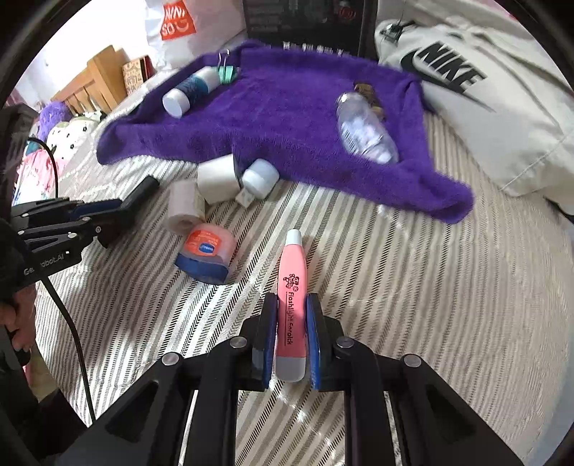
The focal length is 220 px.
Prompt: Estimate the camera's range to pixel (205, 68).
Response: Measured from the camera, pixel (205, 68) is 205 mm away.

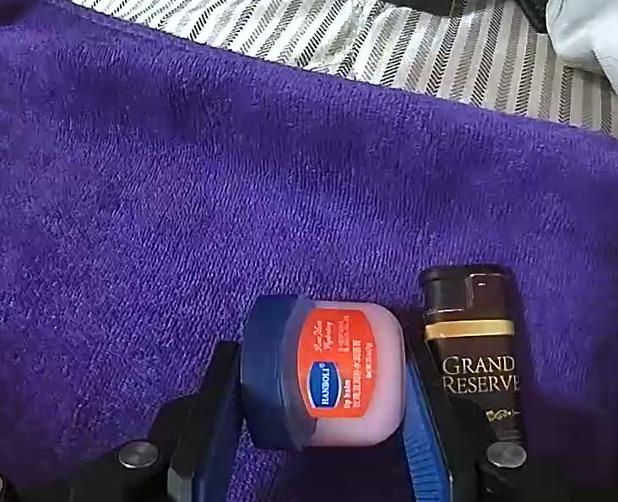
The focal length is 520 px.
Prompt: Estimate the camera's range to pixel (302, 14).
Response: Measured from the camera, pixel (302, 14) is 189 mm away.

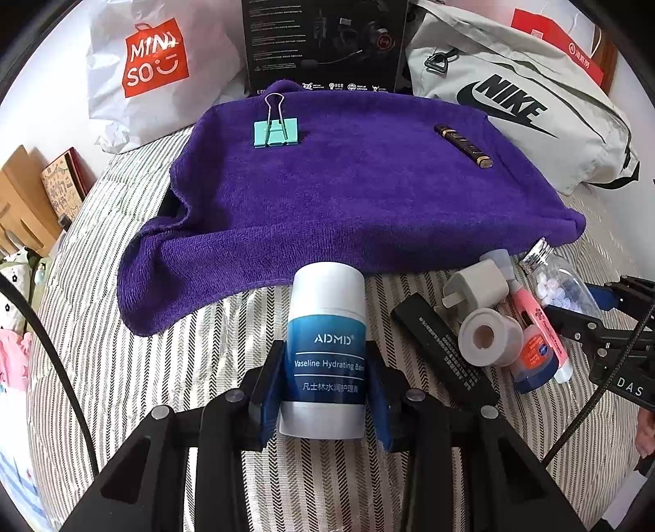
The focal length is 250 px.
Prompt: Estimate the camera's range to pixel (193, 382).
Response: Measured from the camera, pixel (193, 382) is 116 mm away.

